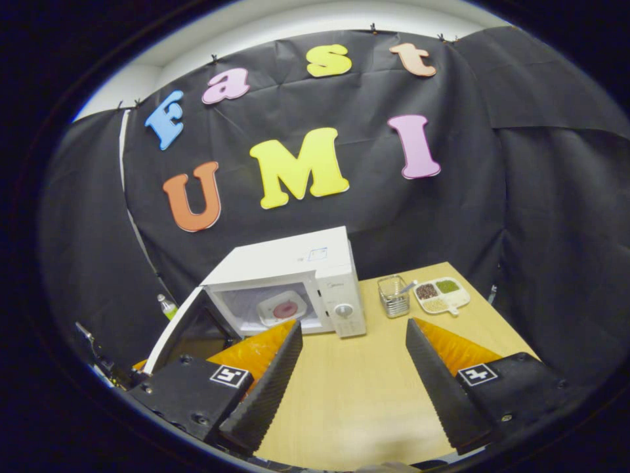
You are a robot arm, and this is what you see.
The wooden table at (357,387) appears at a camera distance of 343 mm.
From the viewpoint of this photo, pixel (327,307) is 463 mm away.
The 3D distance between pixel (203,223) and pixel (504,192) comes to 1333 mm.
